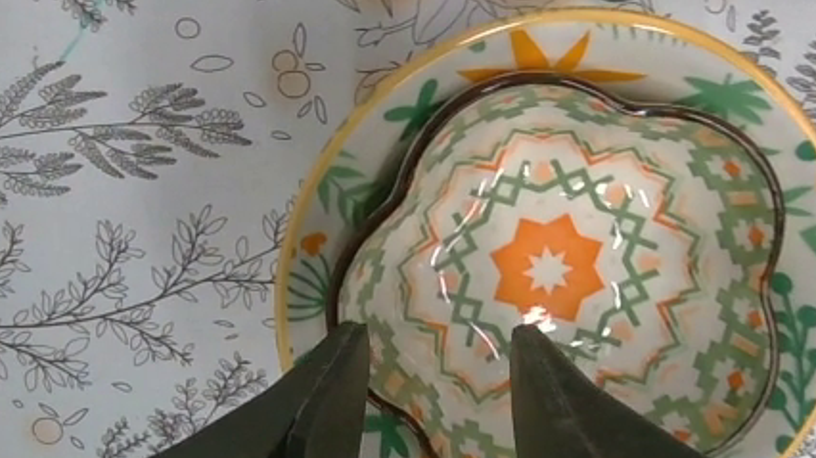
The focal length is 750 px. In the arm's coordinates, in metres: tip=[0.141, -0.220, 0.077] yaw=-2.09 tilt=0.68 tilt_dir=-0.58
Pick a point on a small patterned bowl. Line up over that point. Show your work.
Small patterned bowl: at (558, 207)
Where the gripper would land: (430, 298)
Error right in the image ≈ 0.032 m
Error up in the image ≈ 0.022 m
Image right, in the arm's axes = (cos(yaw), sin(yaw)) = (cos(-2.09), sin(-2.09)) = (-0.496, -0.868)
Image up, in the arm's axes = (-sin(yaw), cos(yaw)) = (0.868, -0.496)
Move = error right * image right + error up * image up = 0.032 * (-0.496, -0.868) + 0.022 * (0.868, -0.496) = (0.003, -0.039) m
Goal = tip + move = (0.141, -0.220) + (0.003, -0.039) = (0.144, -0.259) m
Length of the move = sqrt(0.003^2 + (-0.039)^2) = 0.039 m
Lined up already (within 0.02 m)? 0.039 >= 0.02, so no
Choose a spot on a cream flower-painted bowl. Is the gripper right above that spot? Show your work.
Cream flower-painted bowl: at (648, 60)
Where the gripper would land: (430, 298)
Error right in the image ≈ 0.043 m
Error up in the image ≈ 0.057 m
Image right, in the arm's axes = (cos(yaw), sin(yaw)) = (cos(-2.09), sin(-2.09)) = (-0.496, -0.868)
Image up, in the arm's axes = (-sin(yaw), cos(yaw)) = (0.868, -0.496)
Move = error right * image right + error up * image up = 0.043 * (-0.496, -0.868) + 0.057 * (0.868, -0.496) = (0.028, -0.066) m
Goal = tip + move = (0.141, -0.220) + (0.028, -0.066) = (0.169, -0.286) m
Length of the move = sqrt(0.028^2 + (-0.066)^2) = 0.072 m
Lined up (within 0.02 m)? 0.072 >= 0.02, so no
